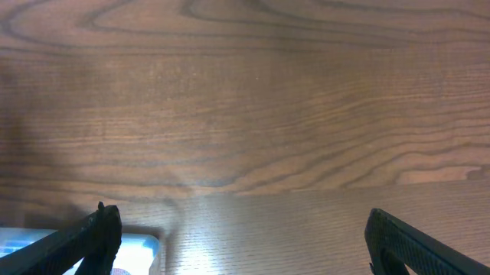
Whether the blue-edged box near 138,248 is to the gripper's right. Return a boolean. false
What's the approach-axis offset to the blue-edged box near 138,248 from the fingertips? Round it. 14 cm
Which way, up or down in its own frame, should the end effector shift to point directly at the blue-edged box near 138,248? down
